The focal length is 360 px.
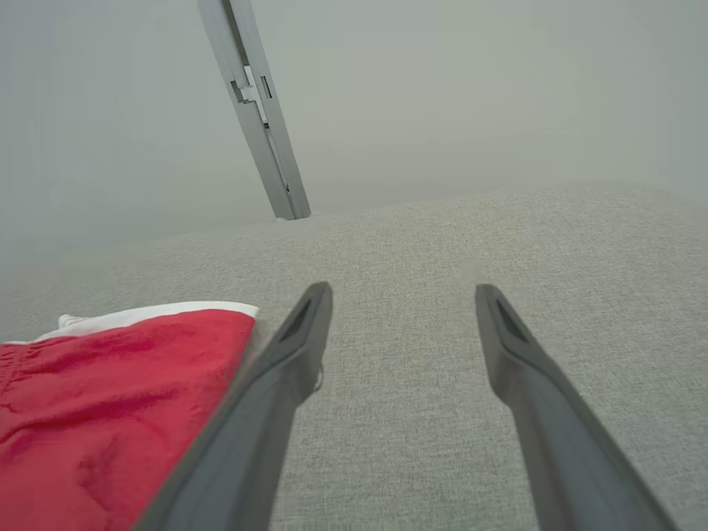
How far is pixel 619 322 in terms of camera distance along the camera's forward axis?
21.4 cm

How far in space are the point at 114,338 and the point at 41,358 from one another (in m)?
0.04

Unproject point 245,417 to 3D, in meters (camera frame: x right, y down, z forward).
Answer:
(-0.020, 0.028, 0.070)

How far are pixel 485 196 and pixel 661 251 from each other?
0.19 m

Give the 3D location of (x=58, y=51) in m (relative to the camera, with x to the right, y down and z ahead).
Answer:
(-0.486, -0.354, 0.624)

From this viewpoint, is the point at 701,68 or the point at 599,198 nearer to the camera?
the point at 599,198

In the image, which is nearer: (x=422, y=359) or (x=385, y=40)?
(x=422, y=359)

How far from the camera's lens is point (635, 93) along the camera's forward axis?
58.7 cm

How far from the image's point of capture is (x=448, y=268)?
0.29 metres

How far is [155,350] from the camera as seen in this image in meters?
0.24

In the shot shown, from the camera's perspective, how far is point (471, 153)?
2.176 feet

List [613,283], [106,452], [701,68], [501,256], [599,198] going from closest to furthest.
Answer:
[106,452] < [613,283] < [501,256] < [599,198] < [701,68]

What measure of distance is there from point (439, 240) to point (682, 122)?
0.65 meters

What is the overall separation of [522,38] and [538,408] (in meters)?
0.68

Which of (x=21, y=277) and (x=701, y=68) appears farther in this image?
(x=701, y=68)

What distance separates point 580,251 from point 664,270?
0.195 ft

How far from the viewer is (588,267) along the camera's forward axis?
0.26 m

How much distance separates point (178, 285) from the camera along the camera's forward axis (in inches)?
13.96

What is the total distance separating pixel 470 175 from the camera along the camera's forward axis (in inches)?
27.04

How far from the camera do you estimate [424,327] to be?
0.801 feet

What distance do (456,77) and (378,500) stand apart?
62.9 centimetres

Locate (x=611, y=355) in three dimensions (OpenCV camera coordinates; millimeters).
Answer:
(150, 53, 197)

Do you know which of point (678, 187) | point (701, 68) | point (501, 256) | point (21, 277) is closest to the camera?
point (501, 256)
